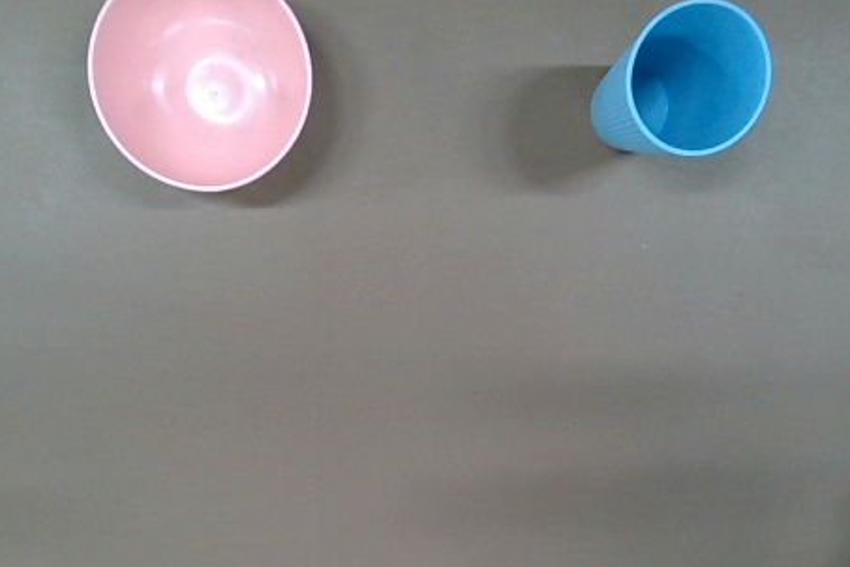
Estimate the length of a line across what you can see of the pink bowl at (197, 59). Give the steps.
Real size ≈ 13.2 cm
Edges: (89, 73), (310, 73)
Apparent size = 310 − 89 = 221 px
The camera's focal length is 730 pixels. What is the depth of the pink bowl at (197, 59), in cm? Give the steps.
Distance from the camera = focal length × real size ÷ apparent size = 730 × 13.2 ÷ 221 = 43.6 cm
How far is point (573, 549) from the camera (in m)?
0.561
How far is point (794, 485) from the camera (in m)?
0.556
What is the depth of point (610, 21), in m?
0.481
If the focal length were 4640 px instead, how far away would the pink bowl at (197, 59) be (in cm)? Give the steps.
Distance from the camera = focal length × real size ÷ apparent size = 4640 × 13.2 ÷ 221 = 277.1 cm
